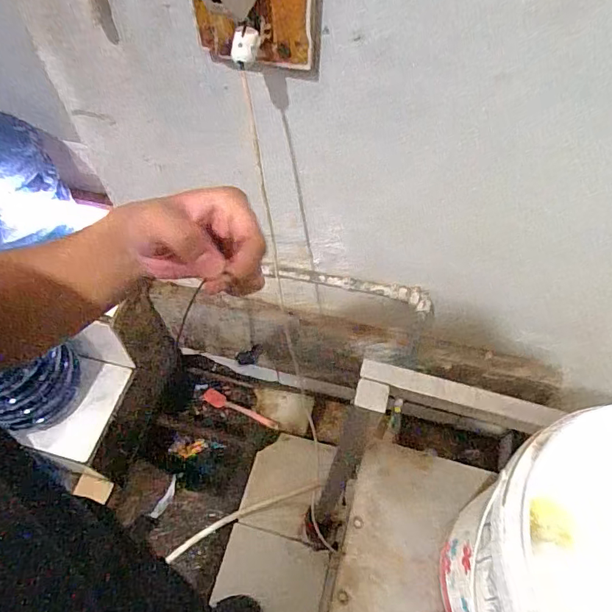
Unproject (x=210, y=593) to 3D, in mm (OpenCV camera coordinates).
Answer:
(-260, 781, 1222)

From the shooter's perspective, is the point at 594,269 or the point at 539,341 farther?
the point at 539,341

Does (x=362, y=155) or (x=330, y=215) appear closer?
(x=362, y=155)

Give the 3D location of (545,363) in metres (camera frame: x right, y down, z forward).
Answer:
(0.574, 0.139, 1.107)

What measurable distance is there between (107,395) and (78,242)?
1037 millimetres

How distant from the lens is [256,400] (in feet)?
5.189

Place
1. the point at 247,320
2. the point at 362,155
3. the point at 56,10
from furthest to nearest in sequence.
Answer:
the point at 247,320, the point at 362,155, the point at 56,10

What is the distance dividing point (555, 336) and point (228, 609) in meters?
1.082

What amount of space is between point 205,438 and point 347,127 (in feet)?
3.796

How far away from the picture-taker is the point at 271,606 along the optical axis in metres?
1.203

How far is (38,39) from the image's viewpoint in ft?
2.436

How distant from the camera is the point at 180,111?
2.602 feet

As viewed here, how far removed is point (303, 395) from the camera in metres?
1.561

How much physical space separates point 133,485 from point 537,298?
1.229m

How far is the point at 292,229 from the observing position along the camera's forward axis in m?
0.971

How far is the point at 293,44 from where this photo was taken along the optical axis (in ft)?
2.103

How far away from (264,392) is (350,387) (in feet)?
1.031

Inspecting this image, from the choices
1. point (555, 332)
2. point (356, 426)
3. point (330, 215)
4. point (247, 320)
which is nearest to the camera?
point (330, 215)

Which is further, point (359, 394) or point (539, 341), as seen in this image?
point (539, 341)

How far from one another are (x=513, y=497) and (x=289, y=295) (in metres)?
0.793

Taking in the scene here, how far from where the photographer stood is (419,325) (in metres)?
1.128

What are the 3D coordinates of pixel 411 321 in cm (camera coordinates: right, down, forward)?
(25.8, 3.8, 112.7)

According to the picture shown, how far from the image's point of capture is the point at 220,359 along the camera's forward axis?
1.577 m
